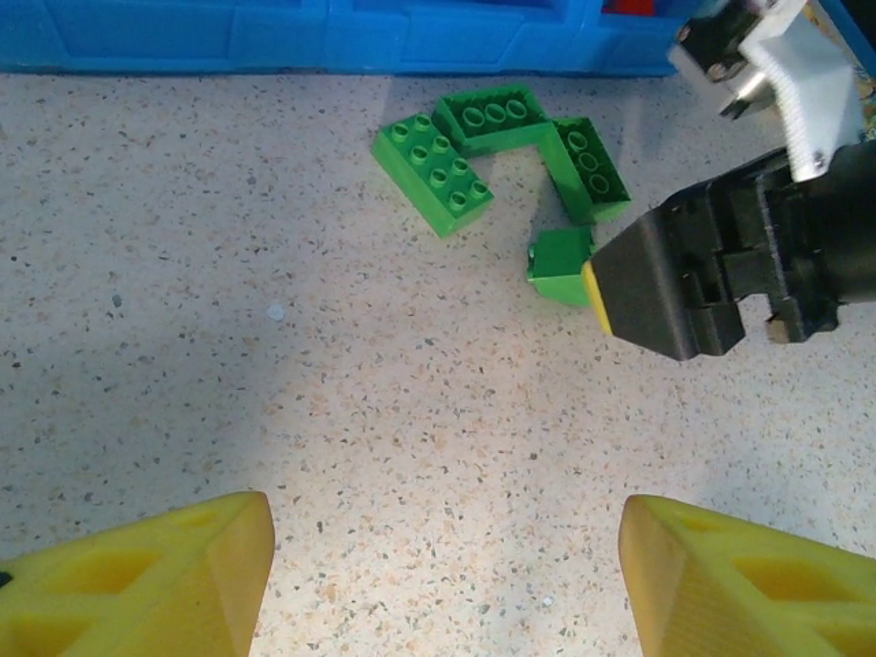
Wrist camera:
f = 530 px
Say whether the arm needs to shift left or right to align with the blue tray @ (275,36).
Left
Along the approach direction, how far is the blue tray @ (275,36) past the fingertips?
206 mm
